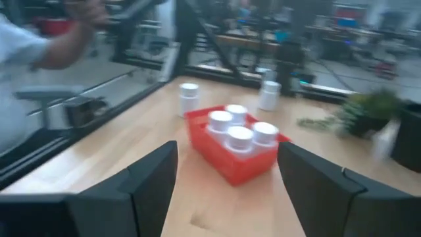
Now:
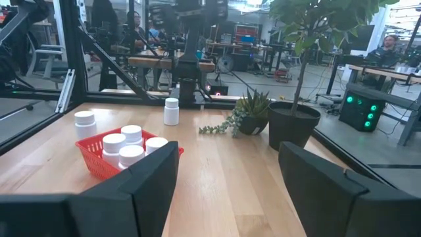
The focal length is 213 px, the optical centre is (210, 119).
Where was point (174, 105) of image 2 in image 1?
[273, 89]
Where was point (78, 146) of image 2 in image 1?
[185, 117]
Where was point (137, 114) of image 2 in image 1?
[231, 94]
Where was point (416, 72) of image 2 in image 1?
out of view
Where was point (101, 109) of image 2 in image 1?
[197, 84]
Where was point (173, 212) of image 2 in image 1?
[275, 207]
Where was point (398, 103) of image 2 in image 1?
out of view
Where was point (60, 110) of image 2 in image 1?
[164, 80]
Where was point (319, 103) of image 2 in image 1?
out of view
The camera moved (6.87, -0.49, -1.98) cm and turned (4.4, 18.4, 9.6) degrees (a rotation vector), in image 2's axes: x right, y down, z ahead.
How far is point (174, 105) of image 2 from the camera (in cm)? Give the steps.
Match in image 1: (273, 89)
Lens distortion: small
Without the rotation = (273, 89) rotated by (-4.4, -18.4, -9.6) degrees = (199, 102)
Disparity in x = 199 - 174 = 25 px
Pixels from centre = 199 - 210 = -11 px
Depth = (focal length · move right - pixels from centre · move ahead) / disparity = (213 · 6.87 - (-11) · (-1.98)) / 25 = (1463.31 - 21.78) / 25 = 1441.53 / 25 = 57.7 cm
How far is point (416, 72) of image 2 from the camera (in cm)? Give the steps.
Match in image 1: out of view, so can't triangulate
Depth ≈ 259.5 cm
